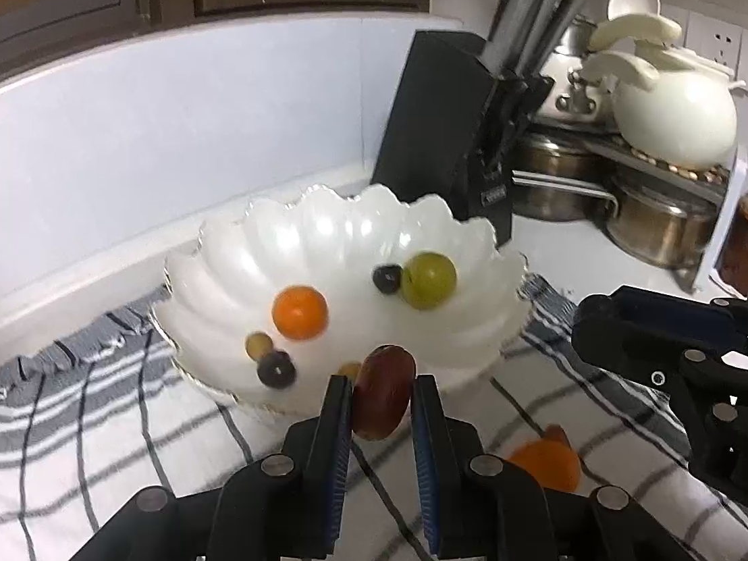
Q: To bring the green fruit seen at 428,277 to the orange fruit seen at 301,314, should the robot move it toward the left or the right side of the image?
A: left
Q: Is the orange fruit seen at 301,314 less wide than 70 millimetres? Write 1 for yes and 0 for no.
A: 1
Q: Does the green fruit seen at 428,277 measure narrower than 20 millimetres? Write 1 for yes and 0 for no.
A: 0
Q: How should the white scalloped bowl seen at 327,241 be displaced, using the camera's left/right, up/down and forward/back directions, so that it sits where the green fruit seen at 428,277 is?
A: 93 millimetres right; 37 millimetres down; 76 millimetres back
